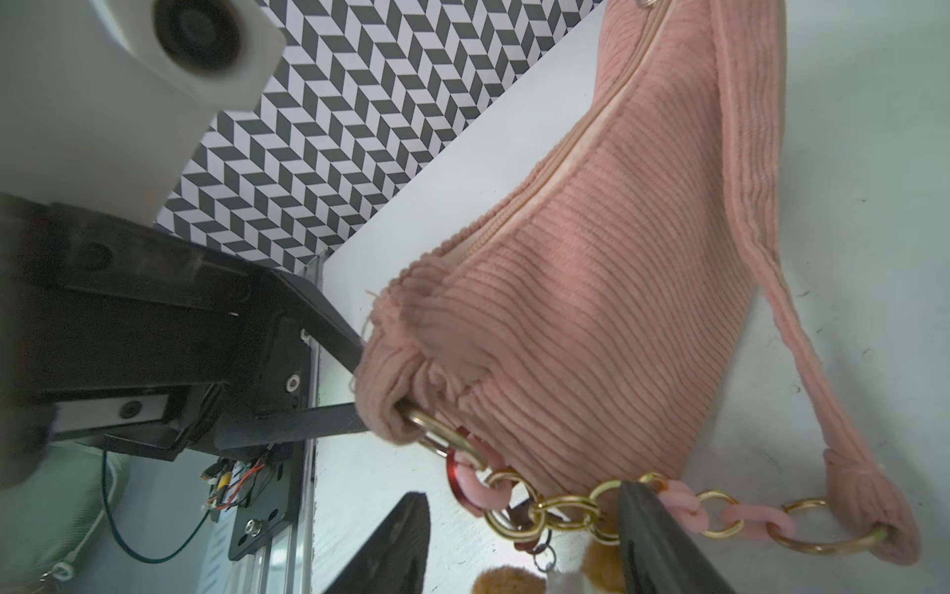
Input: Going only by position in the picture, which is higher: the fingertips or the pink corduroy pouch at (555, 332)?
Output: the pink corduroy pouch at (555, 332)
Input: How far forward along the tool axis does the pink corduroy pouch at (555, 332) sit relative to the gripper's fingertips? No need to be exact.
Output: 2 centimeters
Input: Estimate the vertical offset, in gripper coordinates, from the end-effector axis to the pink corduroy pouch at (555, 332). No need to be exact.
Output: up 4 centimeters
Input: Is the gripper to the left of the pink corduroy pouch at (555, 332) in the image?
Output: yes
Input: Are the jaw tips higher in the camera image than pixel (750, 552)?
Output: yes
